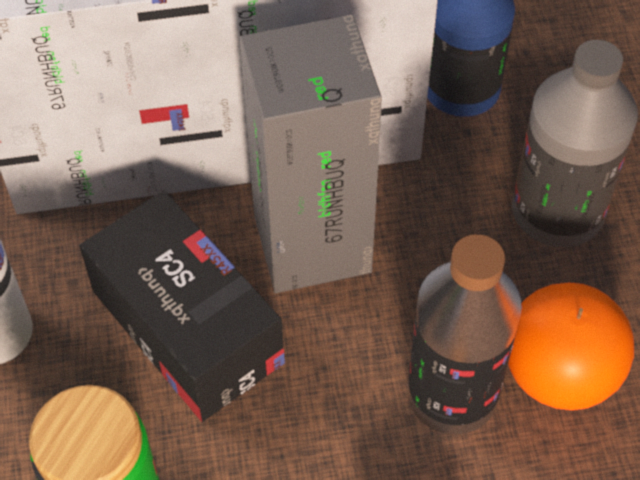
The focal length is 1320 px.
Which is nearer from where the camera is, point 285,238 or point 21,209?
point 285,238

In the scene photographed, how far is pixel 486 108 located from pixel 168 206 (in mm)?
275

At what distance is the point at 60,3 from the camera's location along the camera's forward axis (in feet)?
2.656

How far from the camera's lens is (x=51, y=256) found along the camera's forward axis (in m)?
0.957

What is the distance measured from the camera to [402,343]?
3.010 ft

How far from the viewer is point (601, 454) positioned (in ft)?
2.863

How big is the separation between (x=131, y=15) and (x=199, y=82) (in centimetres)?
8.2

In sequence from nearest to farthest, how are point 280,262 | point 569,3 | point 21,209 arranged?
point 280,262 < point 21,209 < point 569,3

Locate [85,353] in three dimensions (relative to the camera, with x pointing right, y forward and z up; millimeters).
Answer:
(-163, 914, -79)

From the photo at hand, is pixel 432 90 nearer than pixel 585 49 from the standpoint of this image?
No

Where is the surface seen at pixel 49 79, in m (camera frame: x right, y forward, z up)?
(-0.176, 0.856, 0.104)

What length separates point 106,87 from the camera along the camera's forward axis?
2.861 feet

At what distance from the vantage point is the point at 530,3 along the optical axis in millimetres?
1087

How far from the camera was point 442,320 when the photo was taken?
0.775 m

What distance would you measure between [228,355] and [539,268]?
249 millimetres

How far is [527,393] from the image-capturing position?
869mm

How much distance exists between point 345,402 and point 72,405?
21.4 centimetres
